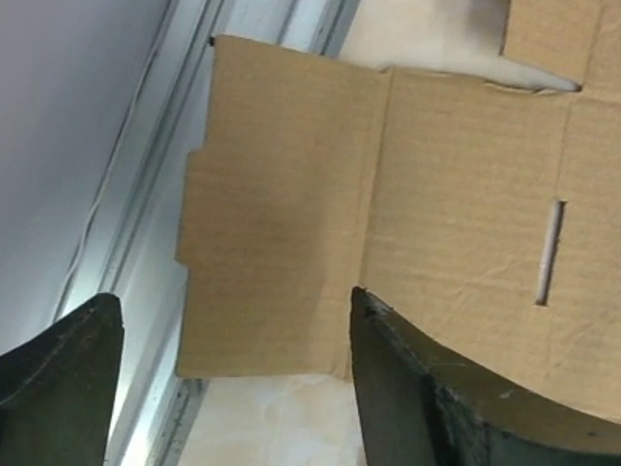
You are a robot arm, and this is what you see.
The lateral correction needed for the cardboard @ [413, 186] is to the right.
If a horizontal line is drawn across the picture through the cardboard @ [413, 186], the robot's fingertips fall below it.
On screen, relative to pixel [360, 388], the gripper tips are higher.
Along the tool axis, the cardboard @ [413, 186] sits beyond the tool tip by 3.8 centimeters.
